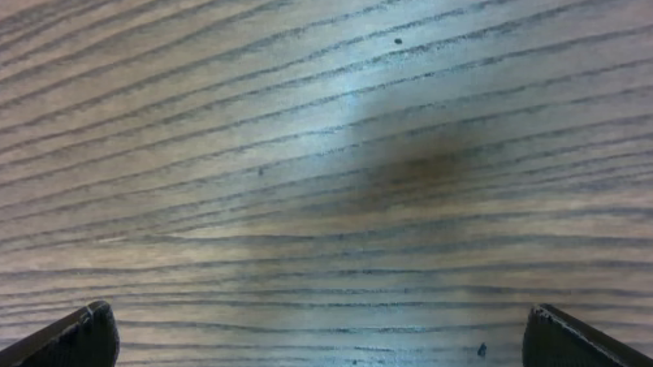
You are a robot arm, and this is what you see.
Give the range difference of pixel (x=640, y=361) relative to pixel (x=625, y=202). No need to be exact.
-7 centimetres.
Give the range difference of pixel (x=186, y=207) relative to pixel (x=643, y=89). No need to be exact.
3 centimetres.
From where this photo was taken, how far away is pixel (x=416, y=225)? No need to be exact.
15 centimetres.
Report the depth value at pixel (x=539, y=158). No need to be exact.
14 centimetres.
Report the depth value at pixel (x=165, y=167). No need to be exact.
16 centimetres.
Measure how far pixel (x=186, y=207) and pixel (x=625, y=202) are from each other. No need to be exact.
15 centimetres.
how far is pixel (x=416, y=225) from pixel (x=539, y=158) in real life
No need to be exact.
5 centimetres.
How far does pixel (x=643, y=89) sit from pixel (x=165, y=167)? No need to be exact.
16 centimetres.
